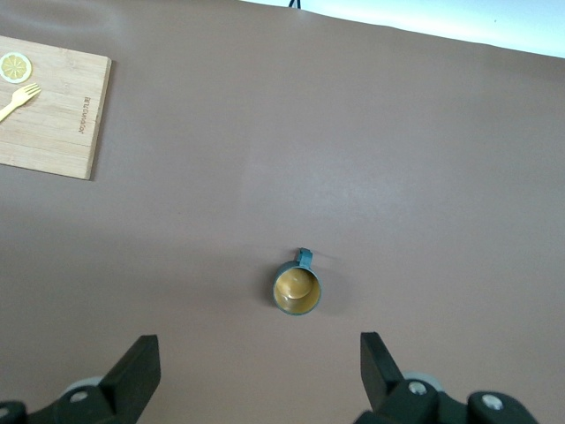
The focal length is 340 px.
<question>the cup, width
a) 87 mm b) 300 mm c) 47 mm d) 162 mm</question>
<answer>a</answer>
